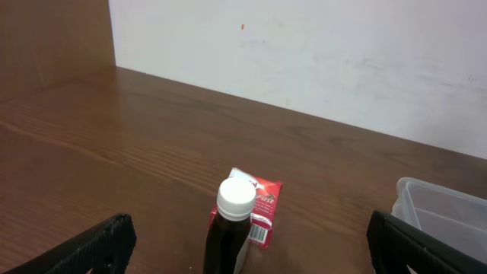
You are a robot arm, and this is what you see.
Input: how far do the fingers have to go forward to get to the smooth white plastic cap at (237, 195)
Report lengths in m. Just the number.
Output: 0.079
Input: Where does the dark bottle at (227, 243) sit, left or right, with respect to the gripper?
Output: left
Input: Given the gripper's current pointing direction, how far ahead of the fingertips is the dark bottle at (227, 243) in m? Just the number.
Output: 0.070
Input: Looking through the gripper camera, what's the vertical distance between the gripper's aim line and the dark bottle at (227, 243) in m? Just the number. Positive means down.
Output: +0.091
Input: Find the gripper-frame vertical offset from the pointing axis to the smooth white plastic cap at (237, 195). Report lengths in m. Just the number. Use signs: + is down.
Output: +0.051
